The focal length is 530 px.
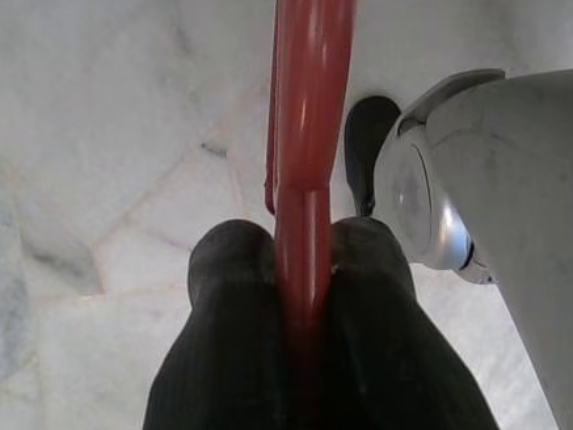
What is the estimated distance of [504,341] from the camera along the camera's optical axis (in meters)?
0.641

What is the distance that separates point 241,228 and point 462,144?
0.154 m

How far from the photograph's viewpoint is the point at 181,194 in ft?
2.019

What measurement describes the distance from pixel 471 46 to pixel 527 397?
421mm

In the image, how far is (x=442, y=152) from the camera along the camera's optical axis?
0.235 meters

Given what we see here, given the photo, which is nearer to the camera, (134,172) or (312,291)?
(312,291)

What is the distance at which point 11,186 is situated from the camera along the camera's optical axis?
622mm

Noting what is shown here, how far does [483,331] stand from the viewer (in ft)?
2.084

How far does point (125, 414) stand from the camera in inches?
26.51

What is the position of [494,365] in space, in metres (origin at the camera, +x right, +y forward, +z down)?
(0.251, 0.651, 0.182)

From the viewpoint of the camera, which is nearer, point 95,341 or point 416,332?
point 416,332

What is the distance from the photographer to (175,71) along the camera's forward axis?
1.926 ft

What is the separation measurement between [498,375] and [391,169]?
430 millimetres

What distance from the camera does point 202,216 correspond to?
0.620 metres

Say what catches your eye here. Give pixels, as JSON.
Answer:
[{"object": "thin red hanger rod", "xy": [317, 67]}]

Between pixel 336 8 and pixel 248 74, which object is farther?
pixel 248 74

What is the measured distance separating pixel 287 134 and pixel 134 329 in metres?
0.632

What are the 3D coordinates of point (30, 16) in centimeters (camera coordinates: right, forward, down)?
(-28.6, 57.8, -22.3)
